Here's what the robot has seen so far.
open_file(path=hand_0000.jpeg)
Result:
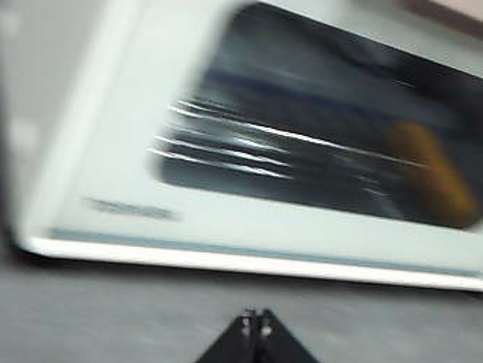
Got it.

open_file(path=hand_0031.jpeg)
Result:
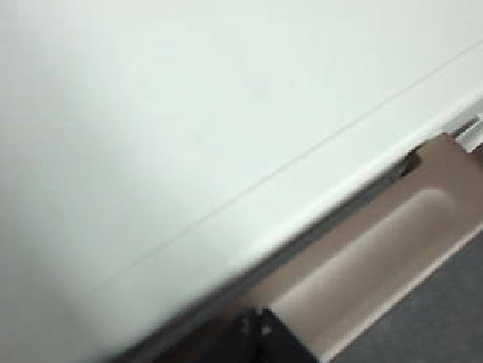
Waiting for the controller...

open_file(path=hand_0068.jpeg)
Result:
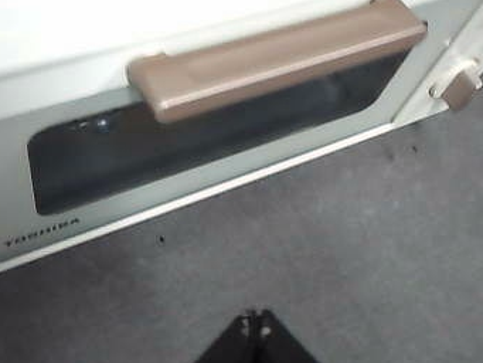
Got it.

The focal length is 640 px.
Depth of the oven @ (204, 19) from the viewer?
Maybe 25.3 cm.
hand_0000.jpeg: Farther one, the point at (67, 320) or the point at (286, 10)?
The point at (67, 320) is the more distant one.
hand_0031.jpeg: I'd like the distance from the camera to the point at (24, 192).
That's 13.0 cm.
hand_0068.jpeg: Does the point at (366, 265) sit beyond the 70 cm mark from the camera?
no
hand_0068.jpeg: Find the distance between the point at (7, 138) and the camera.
Depth: 26.3 cm.
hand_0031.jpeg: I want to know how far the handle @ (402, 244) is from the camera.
Its depth is about 15.4 cm.
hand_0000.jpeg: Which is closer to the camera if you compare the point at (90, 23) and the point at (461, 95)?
Should be the point at (90, 23).
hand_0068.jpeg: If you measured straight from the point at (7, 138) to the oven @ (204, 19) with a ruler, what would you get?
It comes to 9.3 cm.
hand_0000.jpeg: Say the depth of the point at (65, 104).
23.7 cm, roughly.
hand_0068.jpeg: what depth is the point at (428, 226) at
47.0 cm or so.
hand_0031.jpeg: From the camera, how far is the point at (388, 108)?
Estimated at 15.6 cm.
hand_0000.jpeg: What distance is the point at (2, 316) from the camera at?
Around 26.9 cm.
